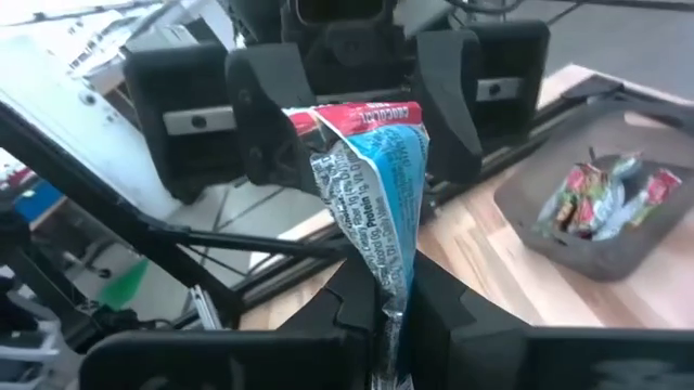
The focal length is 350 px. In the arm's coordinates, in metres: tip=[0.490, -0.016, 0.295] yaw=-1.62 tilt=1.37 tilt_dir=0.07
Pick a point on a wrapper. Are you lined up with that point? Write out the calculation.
Wrapper: at (364, 139)
Spot straight below the gripper: (382, 257)
Error right in the image ~ 0.015 m (measured in the arm's xy plane; from this camera angle, the point appears left of the landing spot)
Error up in the image ~ 0.000 m
Image right, in the arm's axes = (cos(yaw), sin(yaw)) = (cos(-1.62), sin(-1.62)) = (-0.049, -0.999)
Image up, in the arm's axes = (-sin(yaw), cos(yaw)) = (0.999, -0.049)
Move = error right * image right + error up * image up = 0.015 * (-0.049, -0.999) + 0.000 * (0.999, -0.049) = (-0.001, -0.015) m
New position = tip + move = (0.490, -0.016) + (-0.001, -0.015) = (0.489, -0.031) m
Length of the move = sqrt((-0.001)**2 + (-0.015)**2) = 0.015 m
Lined up (within 0.02 m)? 0.015 < 0.02, so yes
